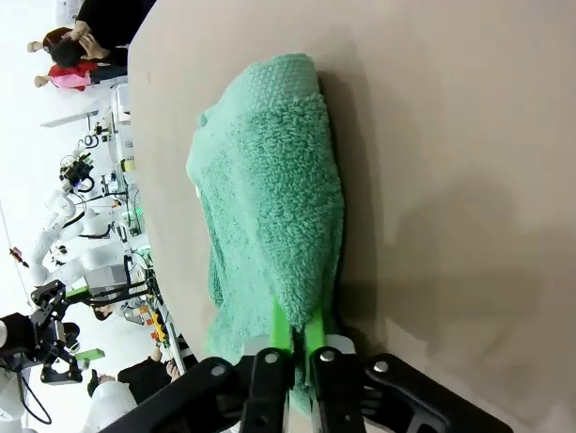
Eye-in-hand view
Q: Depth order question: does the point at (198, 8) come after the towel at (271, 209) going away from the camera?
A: Yes.
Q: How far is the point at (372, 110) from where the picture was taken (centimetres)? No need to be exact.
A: 13 centimetres.
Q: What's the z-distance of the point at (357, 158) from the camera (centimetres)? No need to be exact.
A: 14 centimetres.
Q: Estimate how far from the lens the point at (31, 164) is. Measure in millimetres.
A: 3752 millimetres.
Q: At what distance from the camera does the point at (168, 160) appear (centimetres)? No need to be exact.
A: 42 centimetres.
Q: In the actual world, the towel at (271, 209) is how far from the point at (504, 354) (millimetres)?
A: 100 millimetres.
